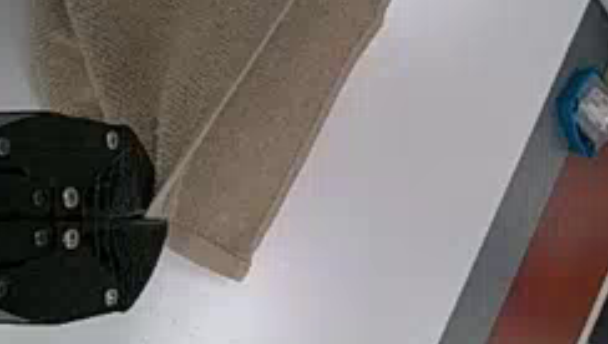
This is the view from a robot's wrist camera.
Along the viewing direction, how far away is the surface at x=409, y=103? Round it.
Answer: ~42 cm
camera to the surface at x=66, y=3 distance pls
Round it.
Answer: ~26 cm
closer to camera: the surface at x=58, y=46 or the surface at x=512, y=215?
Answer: the surface at x=58, y=46
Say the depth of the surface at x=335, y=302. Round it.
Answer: ~42 cm
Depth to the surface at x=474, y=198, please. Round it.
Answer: ~50 cm
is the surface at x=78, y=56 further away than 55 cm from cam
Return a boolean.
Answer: false
